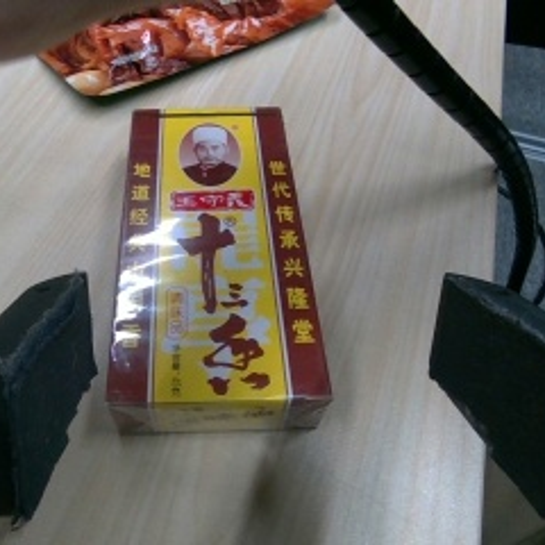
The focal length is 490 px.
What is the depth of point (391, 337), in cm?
16.5
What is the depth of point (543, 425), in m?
0.071
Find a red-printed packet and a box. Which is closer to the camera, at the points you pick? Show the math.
Red-printed packet: pixel (148, 44), depth ≈ 24.5 cm
Box: pixel (219, 362), depth ≈ 13.1 cm
Compare the depths: 13.1 < 24.5
Closer to the camera: box
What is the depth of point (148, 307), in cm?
14.0
